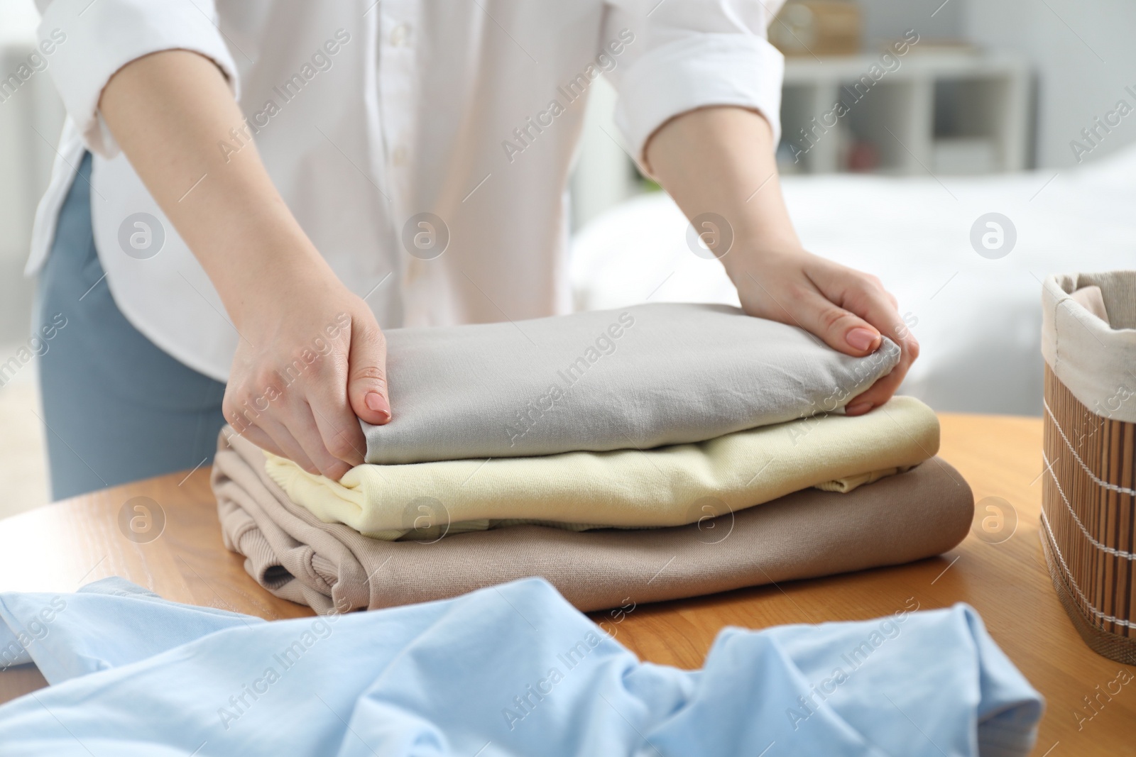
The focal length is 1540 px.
The z-distance from the camera to the blurred shelf unit located at column 904, row 113 is 3.42 meters.
The distance from the camera to the stack of folded clothes located at column 605, row 469 is 0.75 meters.
The camera is separated from the pale yellow folded garment located at column 620, row 479 by 0.74 meters.
The depth of the brown folded garment located at column 586, row 555 is 0.73 meters.
Between the blurred shelf unit located at column 904, row 113 and the brown folded garment located at column 586, row 555, the distance is 2.87 meters.
From where the picture was taken, the spot at pixel column 657, row 504 is about 0.75 meters away.
